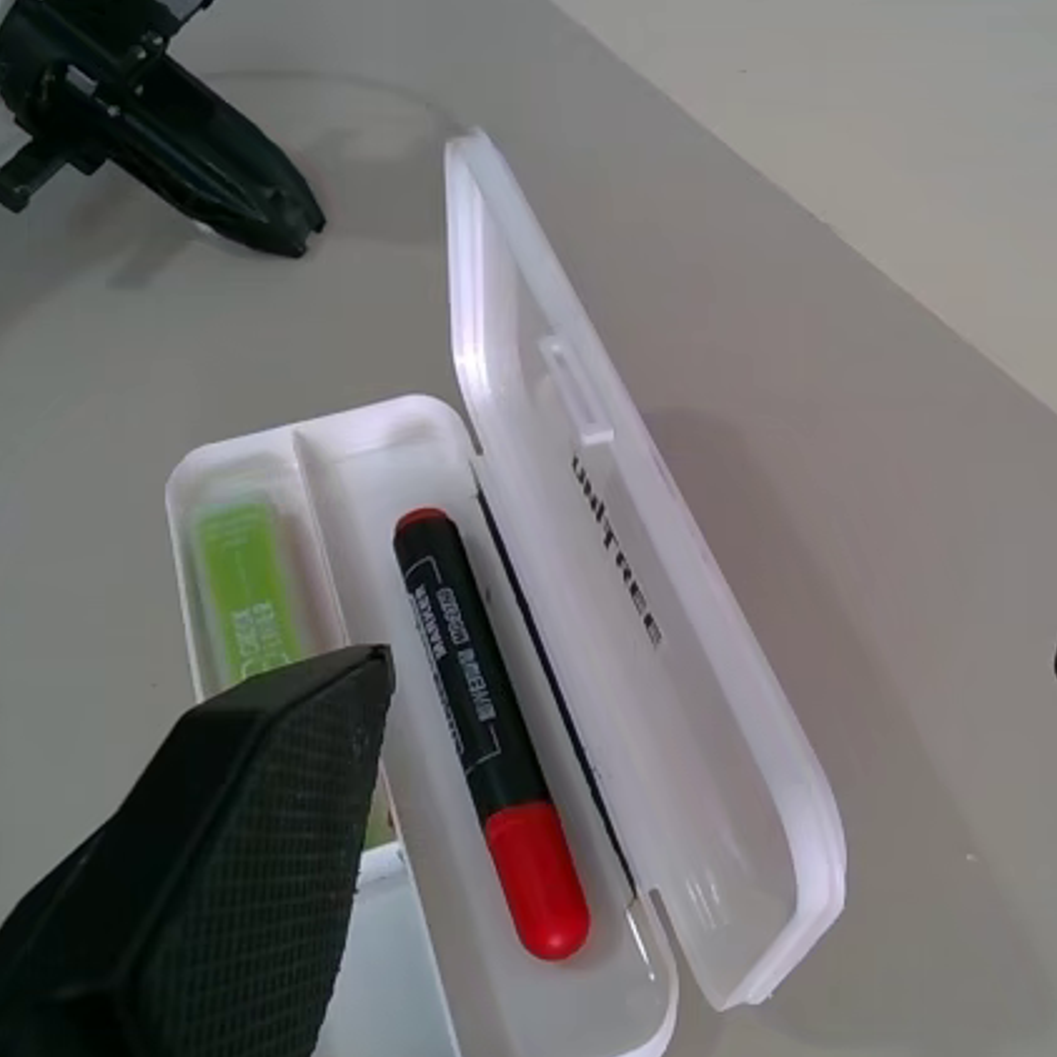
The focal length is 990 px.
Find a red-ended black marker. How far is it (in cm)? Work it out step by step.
Position in the image: (512, 802)
Endpoints: (457, 745), (523, 723)
Size in the image = √((523 − 457)² + (745 − 723)²) = 70 px
Actual size ≈ 1.7 cm
Depth = focal length × actual size / size in the image = 990 × 1.7 / 70 = 24.0 cm
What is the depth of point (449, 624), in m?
0.25
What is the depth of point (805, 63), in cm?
47.2
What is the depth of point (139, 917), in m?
0.06
